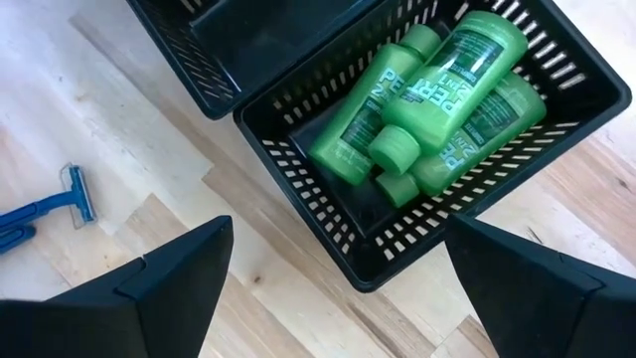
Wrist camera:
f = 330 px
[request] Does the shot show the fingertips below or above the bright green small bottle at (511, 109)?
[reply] below
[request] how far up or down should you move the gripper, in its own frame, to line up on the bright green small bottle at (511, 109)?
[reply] 30 millimetres up
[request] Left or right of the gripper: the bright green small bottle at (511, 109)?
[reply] right
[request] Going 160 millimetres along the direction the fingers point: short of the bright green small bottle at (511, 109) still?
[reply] no
